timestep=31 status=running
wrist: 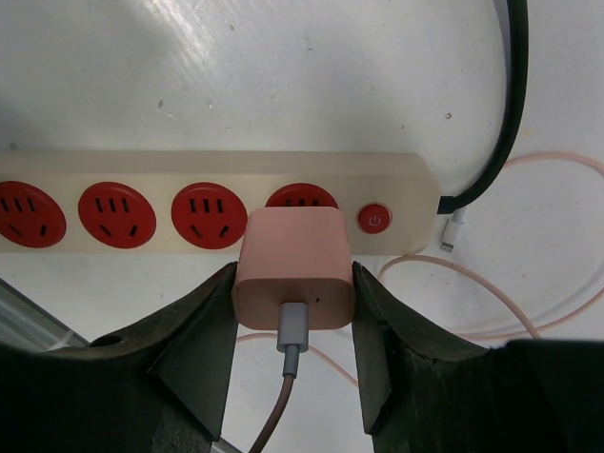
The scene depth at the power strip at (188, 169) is 6.9 inches.
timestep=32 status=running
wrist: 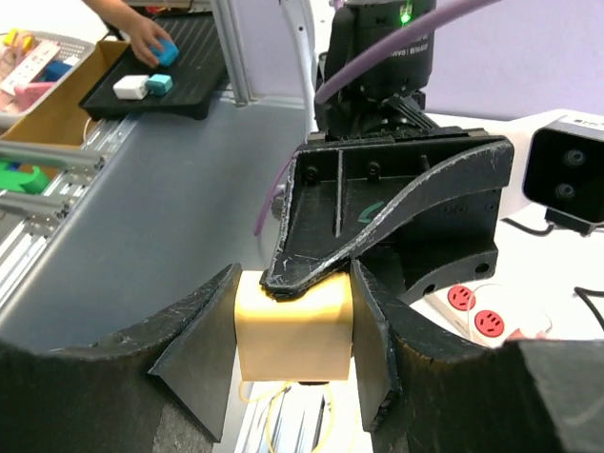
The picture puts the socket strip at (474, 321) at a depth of 18.7 inches.
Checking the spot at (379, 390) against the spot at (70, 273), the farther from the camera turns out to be the spot at (70, 273).
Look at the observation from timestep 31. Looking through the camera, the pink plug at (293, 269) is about 5.0 inches away.
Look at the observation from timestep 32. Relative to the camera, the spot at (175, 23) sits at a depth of 40.8 inches.
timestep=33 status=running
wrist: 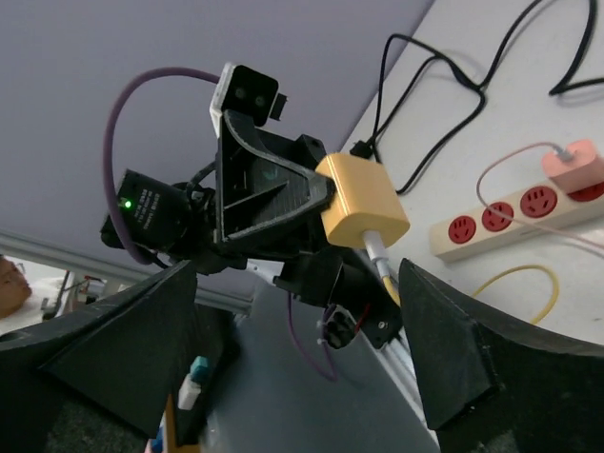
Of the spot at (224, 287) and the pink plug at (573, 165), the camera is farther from the spot at (224, 287).
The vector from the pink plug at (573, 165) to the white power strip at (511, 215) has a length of 3.5 inches.
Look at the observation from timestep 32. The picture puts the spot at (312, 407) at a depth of 18.0 inches.
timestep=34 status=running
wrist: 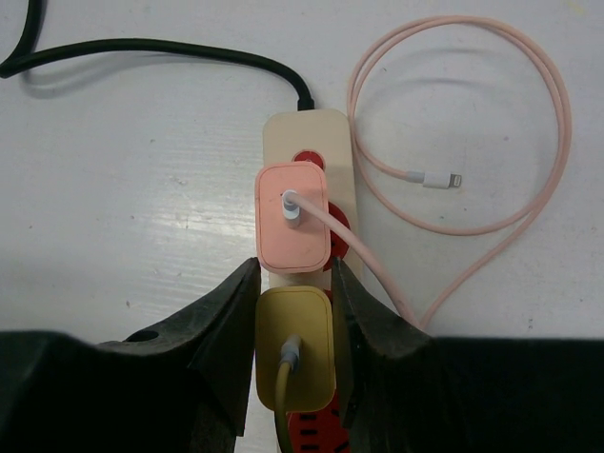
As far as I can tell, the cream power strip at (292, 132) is 7.4 inches from the camera.
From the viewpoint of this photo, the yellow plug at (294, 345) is 4.9 inches away.
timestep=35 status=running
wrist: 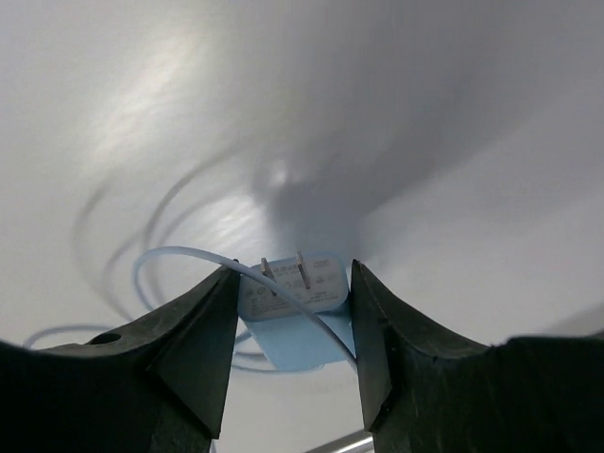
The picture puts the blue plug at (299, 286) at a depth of 5.4 inches.
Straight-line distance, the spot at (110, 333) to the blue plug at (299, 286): 2.7 inches.
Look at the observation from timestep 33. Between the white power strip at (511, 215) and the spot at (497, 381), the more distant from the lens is the white power strip at (511, 215).
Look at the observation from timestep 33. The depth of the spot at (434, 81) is 25.0 inches.
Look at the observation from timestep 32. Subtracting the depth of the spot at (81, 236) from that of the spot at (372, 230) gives -19.7 inches.
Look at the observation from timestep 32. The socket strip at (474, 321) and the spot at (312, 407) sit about 9.1 inches from each other.
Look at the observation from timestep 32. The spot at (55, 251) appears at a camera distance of 24.8 inches.
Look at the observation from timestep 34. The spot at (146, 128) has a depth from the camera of 8.8 inches.
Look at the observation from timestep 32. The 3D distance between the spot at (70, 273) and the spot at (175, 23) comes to 30.5 inches.
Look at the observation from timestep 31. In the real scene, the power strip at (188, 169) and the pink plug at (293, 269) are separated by 3.2 inches, point to point.
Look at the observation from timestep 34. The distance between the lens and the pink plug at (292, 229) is 5.3 inches.
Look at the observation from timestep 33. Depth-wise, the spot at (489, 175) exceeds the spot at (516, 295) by 3.2 inches.
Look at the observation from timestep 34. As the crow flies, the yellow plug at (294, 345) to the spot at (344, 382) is 0.9 inches.
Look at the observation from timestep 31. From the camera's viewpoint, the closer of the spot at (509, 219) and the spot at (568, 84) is the spot at (568, 84).
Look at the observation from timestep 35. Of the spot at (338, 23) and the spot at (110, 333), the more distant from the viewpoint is the spot at (338, 23).
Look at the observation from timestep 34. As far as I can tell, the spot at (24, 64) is 9.0 inches from the camera.
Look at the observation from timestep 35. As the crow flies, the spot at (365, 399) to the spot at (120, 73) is 5.4 inches.
